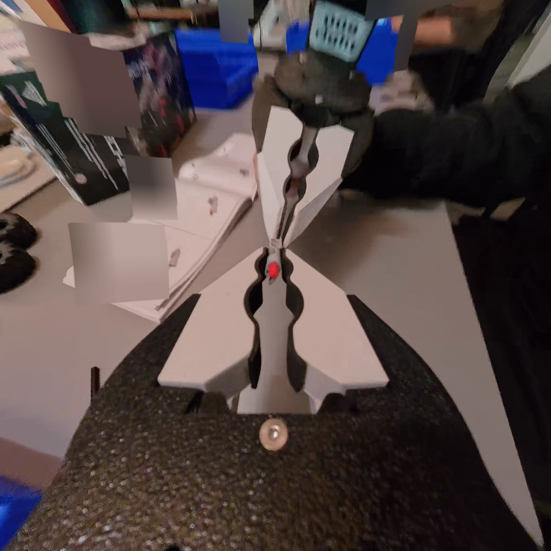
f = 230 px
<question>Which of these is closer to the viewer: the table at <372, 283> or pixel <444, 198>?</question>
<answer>the table at <372, 283></answer>
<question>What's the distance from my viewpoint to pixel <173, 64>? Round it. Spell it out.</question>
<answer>forty centimetres</answer>
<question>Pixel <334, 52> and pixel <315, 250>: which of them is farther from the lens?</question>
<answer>pixel <315, 250></answer>
